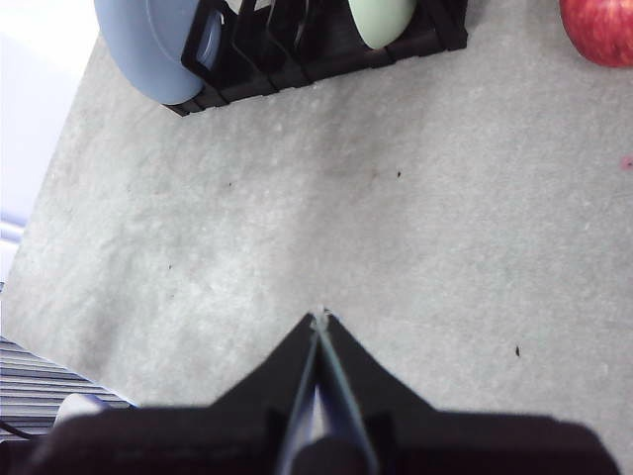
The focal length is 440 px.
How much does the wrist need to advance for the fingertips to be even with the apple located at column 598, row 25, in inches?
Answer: roughly 6.7 in
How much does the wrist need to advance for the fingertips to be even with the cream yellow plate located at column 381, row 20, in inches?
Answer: roughly 9.7 in
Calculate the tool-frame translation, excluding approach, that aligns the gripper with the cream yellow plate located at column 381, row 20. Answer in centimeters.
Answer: 4.2 cm to the right, 10.1 cm up
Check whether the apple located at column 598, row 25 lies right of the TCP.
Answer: yes
